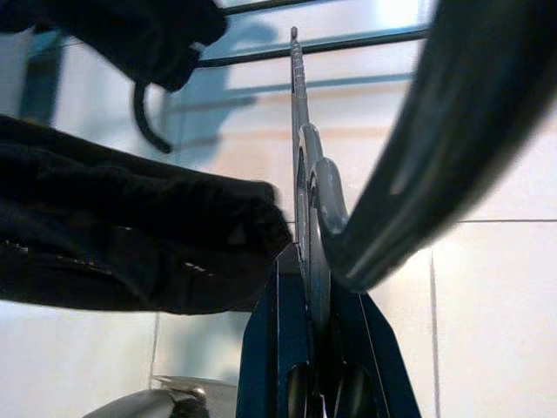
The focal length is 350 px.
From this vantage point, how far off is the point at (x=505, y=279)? That's 59.9 cm.
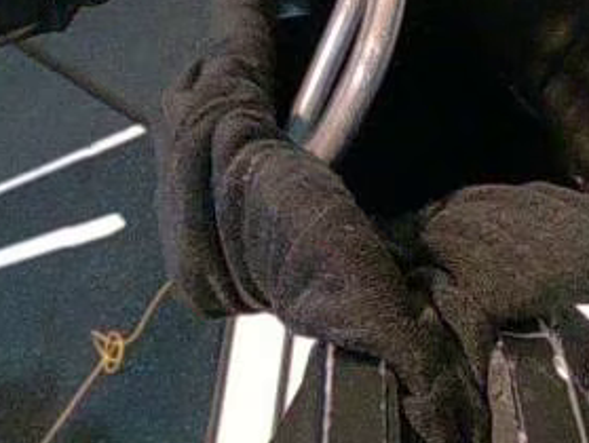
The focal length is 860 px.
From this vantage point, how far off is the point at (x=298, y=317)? That's 9.2 cm.
